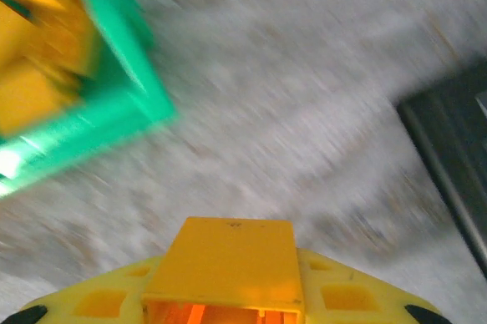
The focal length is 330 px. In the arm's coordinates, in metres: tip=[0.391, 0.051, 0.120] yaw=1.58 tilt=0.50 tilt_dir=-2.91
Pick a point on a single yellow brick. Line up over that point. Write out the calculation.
Single yellow brick: at (228, 259)
Going straight down, the gripper lands at: (224, 269)
Gap right in the picture ≈ 0.003 m
Gap up in the picture ≈ 0.009 m
Picture right, in the arm's axes = (cos(yaw), sin(yaw)) = (cos(1.58), sin(1.58)) = (-0.009, 1.000)
Picture up, in the arm's axes = (-sin(yaw), cos(yaw)) = (-1.000, -0.009)
Move = gap right × picture right + gap up × picture up = 0.003 × (-0.009, 1.000) + 0.009 × (-1.000, -0.009) = (-0.009, 0.003) m
Target = tip + move = (0.391, 0.051) + (-0.009, 0.003) = (0.382, 0.054) m
Distance to move = √((-0.009)² + 0.003²) = 0.009 m
Lined up before the move (within 0.02 m)? 0.009 < 0.02, so yes
